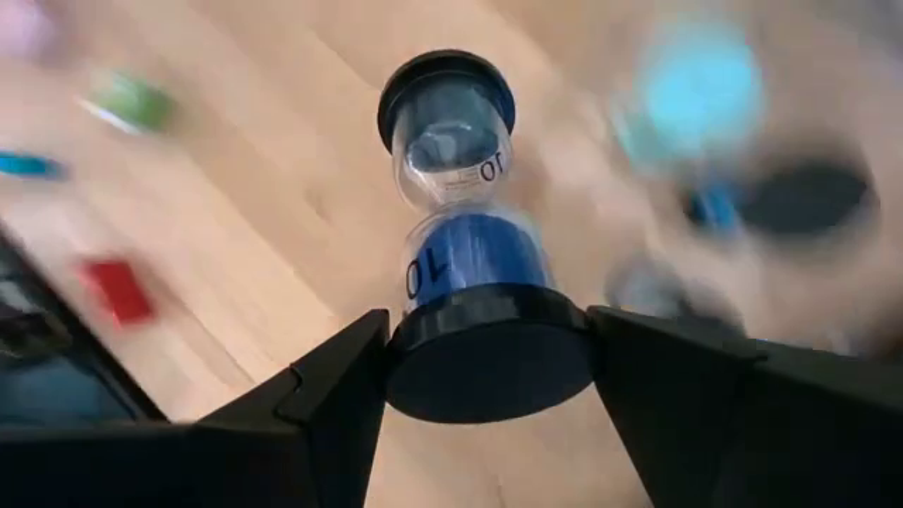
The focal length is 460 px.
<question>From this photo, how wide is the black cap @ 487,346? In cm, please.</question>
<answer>3.9 cm</answer>
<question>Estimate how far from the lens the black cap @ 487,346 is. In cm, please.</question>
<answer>8.8 cm</answer>
